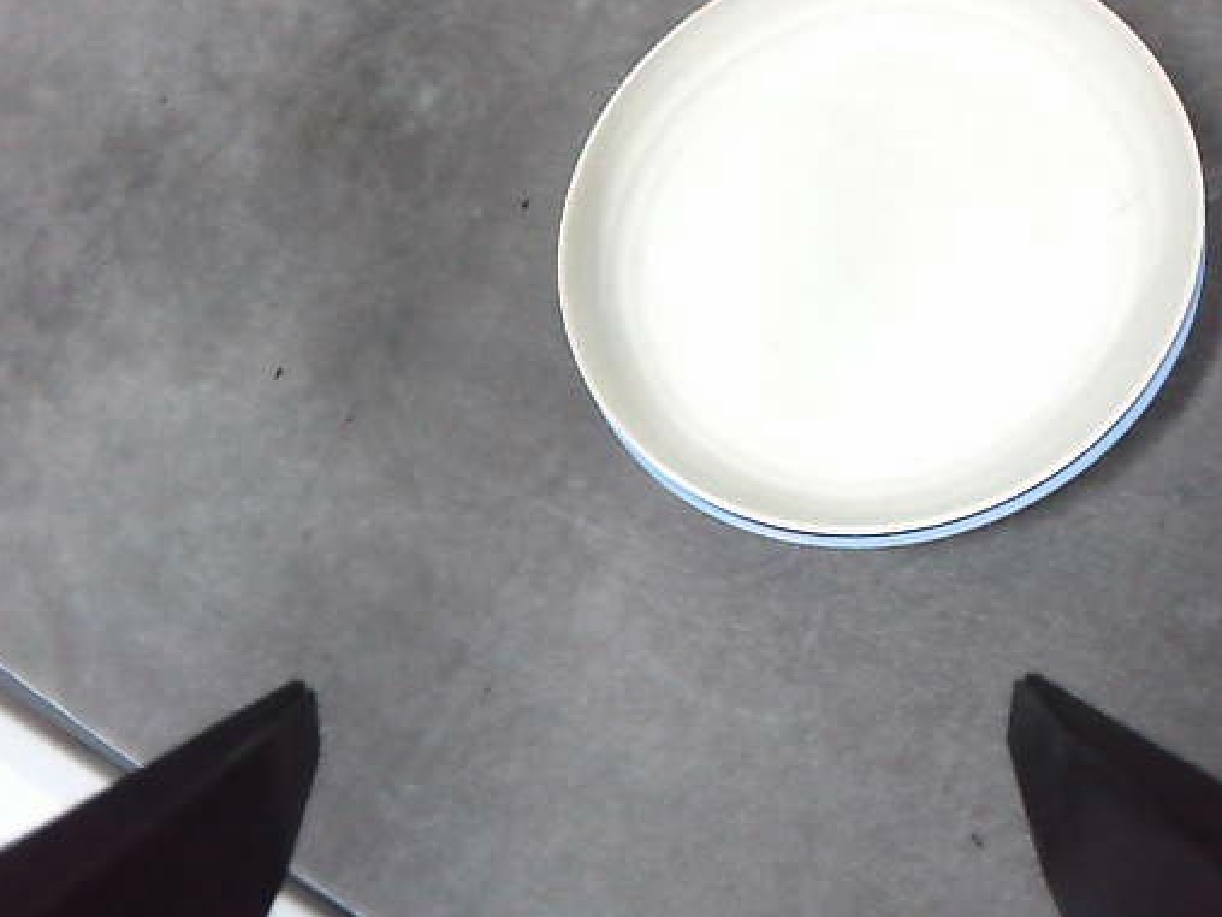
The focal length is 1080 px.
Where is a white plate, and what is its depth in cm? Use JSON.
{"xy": [886, 229], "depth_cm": 38.1}
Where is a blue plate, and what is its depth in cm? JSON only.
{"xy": [912, 535], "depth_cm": 32.4}
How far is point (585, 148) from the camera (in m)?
0.400
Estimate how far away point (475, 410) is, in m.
0.407
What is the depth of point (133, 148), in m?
0.519
